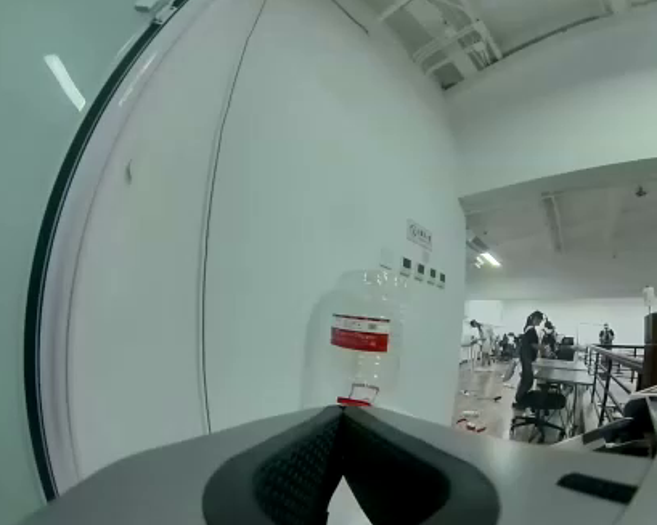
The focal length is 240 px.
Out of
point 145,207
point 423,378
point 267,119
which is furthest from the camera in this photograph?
point 423,378

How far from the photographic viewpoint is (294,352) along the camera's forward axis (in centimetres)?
75.4

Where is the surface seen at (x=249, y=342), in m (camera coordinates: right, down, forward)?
(-0.233, 0.231, 0.668)

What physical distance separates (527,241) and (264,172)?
22.297 feet

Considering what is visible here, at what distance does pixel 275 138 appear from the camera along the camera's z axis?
0.793 m

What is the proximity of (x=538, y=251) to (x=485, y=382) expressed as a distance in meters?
3.618

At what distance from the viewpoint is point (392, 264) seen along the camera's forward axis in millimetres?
1118

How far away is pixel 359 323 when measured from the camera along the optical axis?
0.680 metres

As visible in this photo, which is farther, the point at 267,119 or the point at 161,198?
the point at 267,119

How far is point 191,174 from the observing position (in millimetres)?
618

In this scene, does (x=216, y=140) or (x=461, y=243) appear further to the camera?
(x=461, y=243)

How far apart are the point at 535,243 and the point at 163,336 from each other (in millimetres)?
7048

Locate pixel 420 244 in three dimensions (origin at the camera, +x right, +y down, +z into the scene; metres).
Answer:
(0.502, -0.104, 1.284)

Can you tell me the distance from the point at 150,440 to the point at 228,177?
0.757m

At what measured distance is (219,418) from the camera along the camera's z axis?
57.3 centimetres

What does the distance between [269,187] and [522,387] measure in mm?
3490

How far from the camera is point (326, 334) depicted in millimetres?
843

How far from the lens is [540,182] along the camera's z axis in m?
1.323

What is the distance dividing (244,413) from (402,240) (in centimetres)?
100.9

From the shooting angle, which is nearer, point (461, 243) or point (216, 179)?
point (216, 179)

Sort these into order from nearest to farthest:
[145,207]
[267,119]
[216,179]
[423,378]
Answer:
[145,207]
[216,179]
[267,119]
[423,378]

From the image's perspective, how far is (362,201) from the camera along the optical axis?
3.363ft

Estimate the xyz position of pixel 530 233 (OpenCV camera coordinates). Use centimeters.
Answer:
(492.0, -83.5, 487.2)
